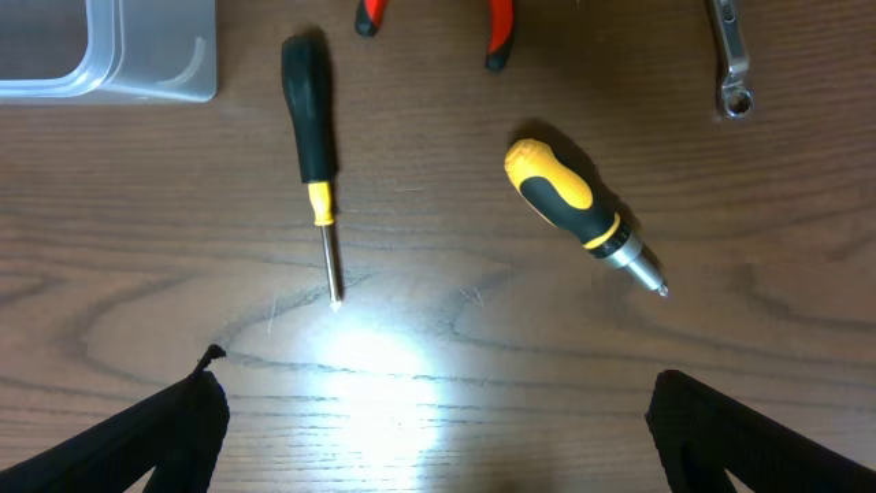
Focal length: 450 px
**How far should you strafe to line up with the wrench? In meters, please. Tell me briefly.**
Roughly 0.156 m to the right.

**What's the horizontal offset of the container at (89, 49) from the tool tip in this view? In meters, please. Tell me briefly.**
Maybe 0.120 m to the left.

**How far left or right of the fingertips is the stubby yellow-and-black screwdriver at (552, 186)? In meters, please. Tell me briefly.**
Should be 0.057 m to the right.

